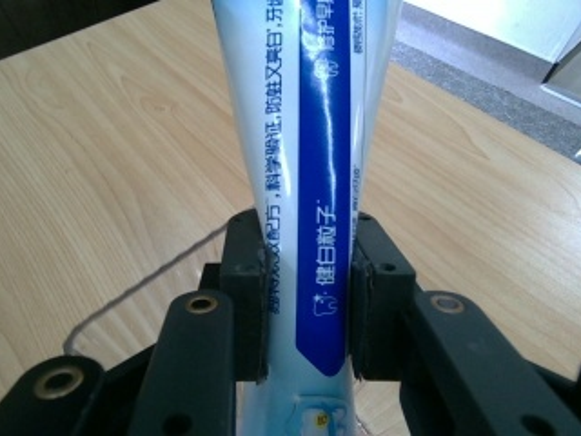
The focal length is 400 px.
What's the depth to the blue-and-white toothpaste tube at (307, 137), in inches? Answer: 3.2 inches
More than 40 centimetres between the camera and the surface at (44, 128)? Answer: nope
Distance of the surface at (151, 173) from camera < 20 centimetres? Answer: nope
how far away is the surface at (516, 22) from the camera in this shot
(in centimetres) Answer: 136.2 centimetres
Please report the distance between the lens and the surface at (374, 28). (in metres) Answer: 0.084 metres
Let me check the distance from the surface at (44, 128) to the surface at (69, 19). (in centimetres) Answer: 99.0 centimetres
